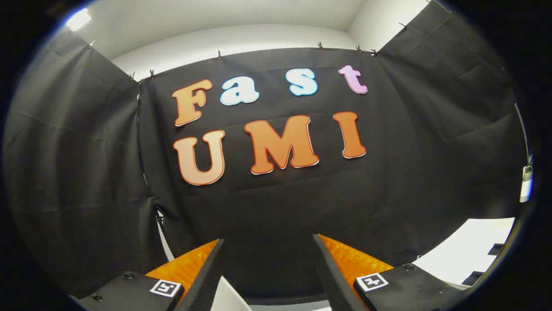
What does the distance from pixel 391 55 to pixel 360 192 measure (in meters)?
1.353

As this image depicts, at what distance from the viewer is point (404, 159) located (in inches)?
40.52

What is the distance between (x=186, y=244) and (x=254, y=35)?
195.8cm

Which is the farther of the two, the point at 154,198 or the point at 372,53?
the point at 372,53

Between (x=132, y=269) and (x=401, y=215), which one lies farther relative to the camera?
(x=401, y=215)

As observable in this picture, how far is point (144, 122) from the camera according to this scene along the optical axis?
1.029 m

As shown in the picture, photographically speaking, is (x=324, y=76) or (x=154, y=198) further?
(x=324, y=76)

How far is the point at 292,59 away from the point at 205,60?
0.658 metres

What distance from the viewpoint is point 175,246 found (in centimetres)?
98.3

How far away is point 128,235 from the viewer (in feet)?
2.230

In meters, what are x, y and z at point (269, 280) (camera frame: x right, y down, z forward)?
(-0.031, 0.937, 0.937)

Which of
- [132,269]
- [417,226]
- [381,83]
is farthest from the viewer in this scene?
[381,83]

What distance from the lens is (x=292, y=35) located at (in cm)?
127.3

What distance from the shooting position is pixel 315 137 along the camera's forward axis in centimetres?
103.6

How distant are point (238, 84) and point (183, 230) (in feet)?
3.829

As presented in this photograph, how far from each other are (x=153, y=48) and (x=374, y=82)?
2060mm

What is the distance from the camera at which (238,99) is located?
1081 millimetres

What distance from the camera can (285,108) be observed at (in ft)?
3.521

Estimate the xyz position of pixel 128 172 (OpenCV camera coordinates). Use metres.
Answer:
(-0.898, 0.102, 0.846)

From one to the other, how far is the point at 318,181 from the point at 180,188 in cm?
84.0

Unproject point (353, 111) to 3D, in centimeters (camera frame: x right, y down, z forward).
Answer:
(50.3, -33.2, 108.9)

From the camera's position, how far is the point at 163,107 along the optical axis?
1.056 meters

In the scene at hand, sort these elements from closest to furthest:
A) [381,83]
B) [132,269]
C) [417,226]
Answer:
[132,269], [417,226], [381,83]
